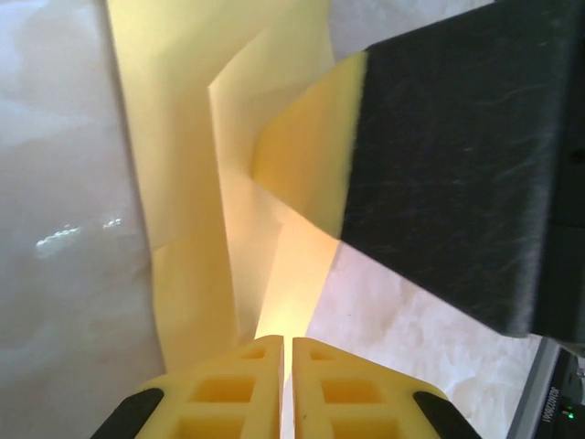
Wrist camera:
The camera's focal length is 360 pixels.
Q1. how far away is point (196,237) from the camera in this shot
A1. The estimated depth of point (196,237) from the camera is 106 millimetres.

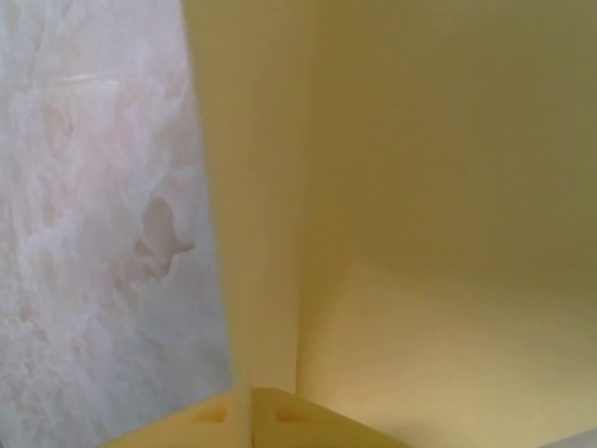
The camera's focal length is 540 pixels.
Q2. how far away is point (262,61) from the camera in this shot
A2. The estimated depth of point (262,61) from the camera is 147 millimetres.

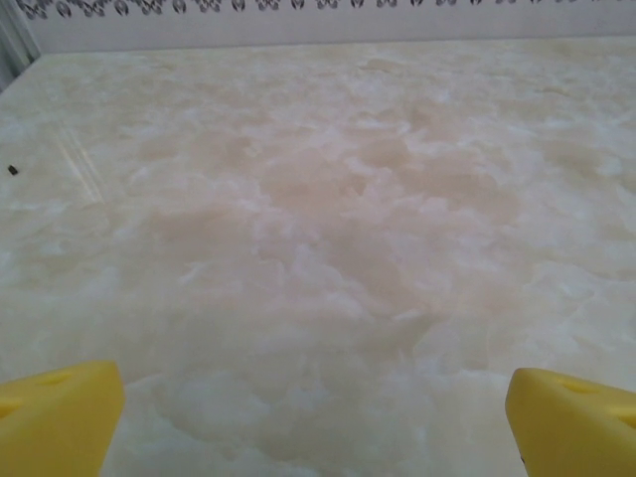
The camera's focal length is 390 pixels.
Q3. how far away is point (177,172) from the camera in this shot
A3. The estimated depth of point (177,172) from the camera is 282 millimetres.

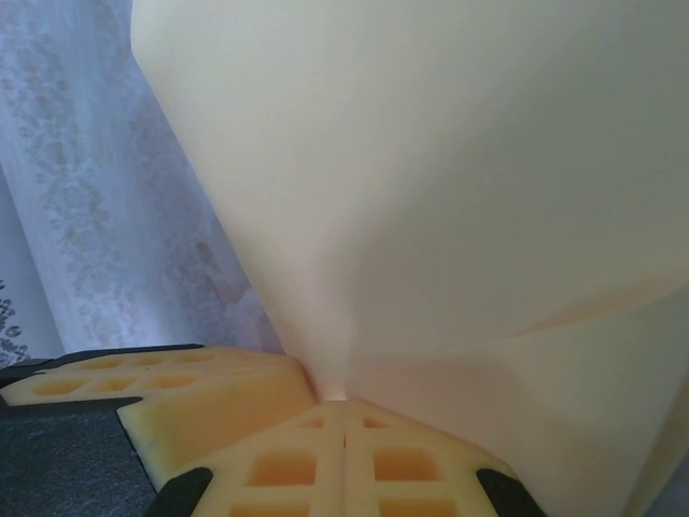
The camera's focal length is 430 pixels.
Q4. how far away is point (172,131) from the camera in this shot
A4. The estimated depth of point (172,131) from the camera is 124 millimetres.

